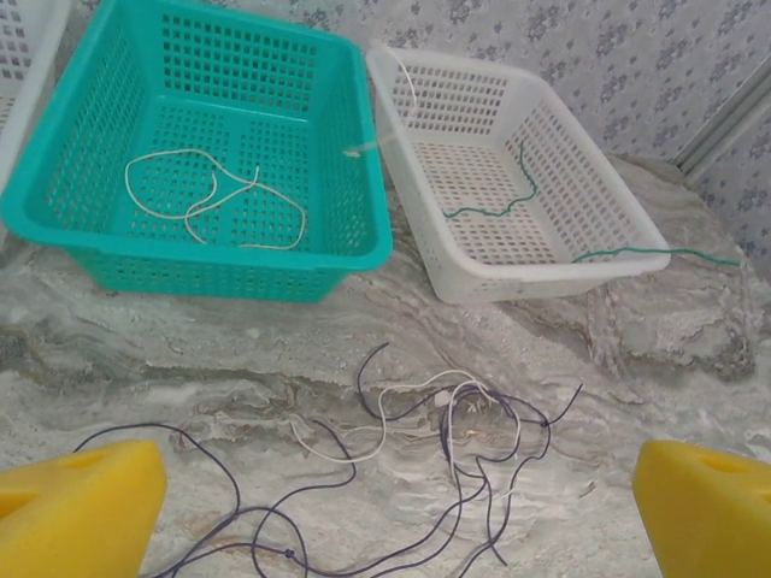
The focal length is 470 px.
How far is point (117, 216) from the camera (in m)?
0.433
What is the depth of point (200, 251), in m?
0.318
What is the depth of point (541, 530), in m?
0.381
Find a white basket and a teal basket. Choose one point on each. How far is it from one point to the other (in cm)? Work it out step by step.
White basket: pixel (451, 161), depth: about 63.7 cm
Teal basket: pixel (166, 75), depth: about 53.9 cm
Offset across the image: about 34.7 cm
Depth offset = 63.7 - 53.9 = 9.8 cm
Total distance = sqrt(offset across the image^2 + depth offset^2) = sqrt(34.7^2 + 9.8^2) = 36.1 cm
